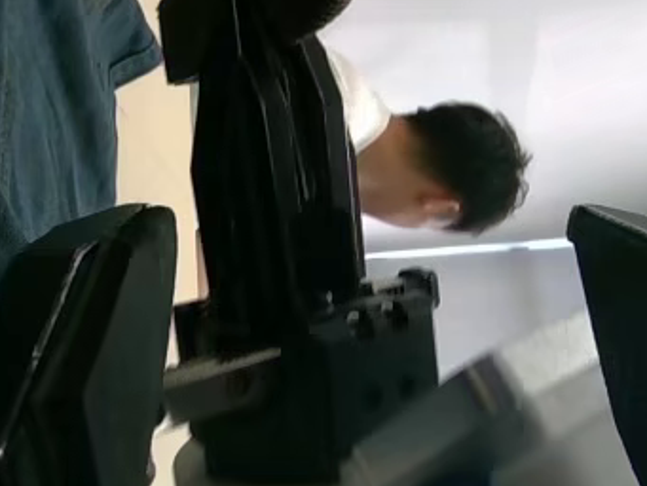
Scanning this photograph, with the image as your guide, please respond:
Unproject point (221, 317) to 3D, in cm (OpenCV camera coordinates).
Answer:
(-2.1, 1.5, 14.7)

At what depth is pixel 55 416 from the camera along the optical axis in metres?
0.06

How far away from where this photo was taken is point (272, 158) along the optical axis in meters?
0.14

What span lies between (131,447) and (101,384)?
1.2 cm

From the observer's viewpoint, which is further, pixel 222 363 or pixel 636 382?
pixel 222 363

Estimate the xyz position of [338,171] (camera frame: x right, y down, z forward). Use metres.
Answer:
(0.003, -0.014, 0.144)

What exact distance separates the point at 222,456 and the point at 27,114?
207 millimetres

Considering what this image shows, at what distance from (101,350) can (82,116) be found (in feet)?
1.07

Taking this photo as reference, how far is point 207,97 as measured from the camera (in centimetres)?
14.4

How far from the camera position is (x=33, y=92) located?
1.007 ft

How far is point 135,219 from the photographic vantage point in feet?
0.28

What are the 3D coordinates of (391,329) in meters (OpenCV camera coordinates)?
(0.013, 0.017, 0.147)

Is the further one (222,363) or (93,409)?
(222,363)

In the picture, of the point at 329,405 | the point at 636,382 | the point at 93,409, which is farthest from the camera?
the point at 329,405

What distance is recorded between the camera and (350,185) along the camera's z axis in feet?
0.48

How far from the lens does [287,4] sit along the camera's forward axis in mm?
135

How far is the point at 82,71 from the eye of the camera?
0.37 meters

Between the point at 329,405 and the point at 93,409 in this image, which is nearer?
the point at 93,409

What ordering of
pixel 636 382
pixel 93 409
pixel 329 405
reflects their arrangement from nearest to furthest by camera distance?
pixel 93 409 < pixel 636 382 < pixel 329 405

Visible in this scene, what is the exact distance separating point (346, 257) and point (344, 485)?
0.141 ft

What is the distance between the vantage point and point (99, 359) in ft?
0.21

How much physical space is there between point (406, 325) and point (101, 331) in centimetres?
9.0

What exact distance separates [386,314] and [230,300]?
0.03 meters
